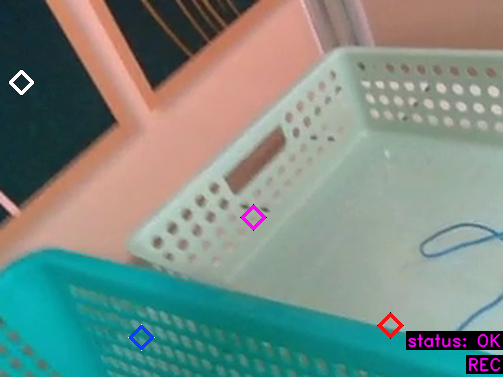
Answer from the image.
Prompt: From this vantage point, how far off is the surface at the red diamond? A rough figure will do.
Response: Maybe 42 cm.

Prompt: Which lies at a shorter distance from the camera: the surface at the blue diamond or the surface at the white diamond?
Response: The surface at the blue diamond is nearer.

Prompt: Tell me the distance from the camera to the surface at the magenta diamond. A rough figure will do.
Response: 53 cm from the camera.

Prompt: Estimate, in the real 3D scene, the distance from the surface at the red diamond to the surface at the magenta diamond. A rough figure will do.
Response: Estimated: 15 cm.

